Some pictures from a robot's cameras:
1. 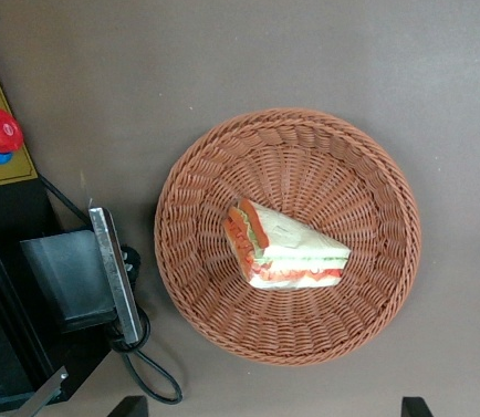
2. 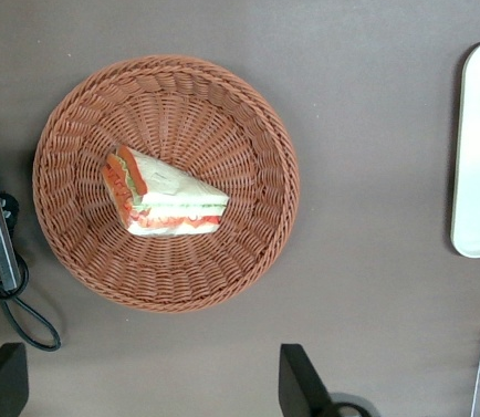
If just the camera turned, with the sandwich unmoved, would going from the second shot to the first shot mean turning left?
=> yes
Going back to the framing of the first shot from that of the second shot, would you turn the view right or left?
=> left
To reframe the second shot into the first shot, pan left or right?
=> left
